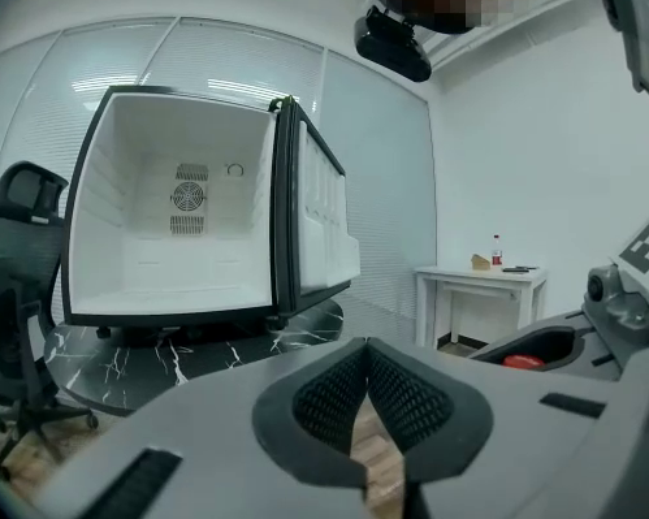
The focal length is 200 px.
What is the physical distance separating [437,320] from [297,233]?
4.849 ft

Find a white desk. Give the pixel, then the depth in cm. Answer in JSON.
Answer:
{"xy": [484, 281], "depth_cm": 81.9}

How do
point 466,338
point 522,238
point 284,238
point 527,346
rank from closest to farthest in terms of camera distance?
1. point 527,346
2. point 284,238
3. point 522,238
4. point 466,338

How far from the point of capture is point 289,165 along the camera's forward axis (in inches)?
14.07

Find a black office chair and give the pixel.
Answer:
(16, 284)

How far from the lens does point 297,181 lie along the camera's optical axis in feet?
1.210

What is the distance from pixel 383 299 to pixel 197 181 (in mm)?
1107

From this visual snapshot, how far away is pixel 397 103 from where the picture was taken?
122.1cm

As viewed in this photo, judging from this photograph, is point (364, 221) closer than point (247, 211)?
No

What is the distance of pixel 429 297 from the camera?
1.337 meters

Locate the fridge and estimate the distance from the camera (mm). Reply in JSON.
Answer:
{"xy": [180, 219], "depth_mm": 475}

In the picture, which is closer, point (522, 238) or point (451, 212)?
point (522, 238)

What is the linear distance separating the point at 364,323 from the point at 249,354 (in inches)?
36.07

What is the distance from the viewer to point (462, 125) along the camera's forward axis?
1213 mm

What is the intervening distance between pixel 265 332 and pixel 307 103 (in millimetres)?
1213

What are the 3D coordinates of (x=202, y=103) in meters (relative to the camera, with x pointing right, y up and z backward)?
(-0.268, 0.307, -0.314)

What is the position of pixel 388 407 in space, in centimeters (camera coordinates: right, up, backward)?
(2.8, -7.4, -8.2)

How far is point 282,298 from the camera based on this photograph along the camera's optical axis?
349 millimetres

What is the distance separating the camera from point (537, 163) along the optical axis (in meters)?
0.735

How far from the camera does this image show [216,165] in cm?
51.0
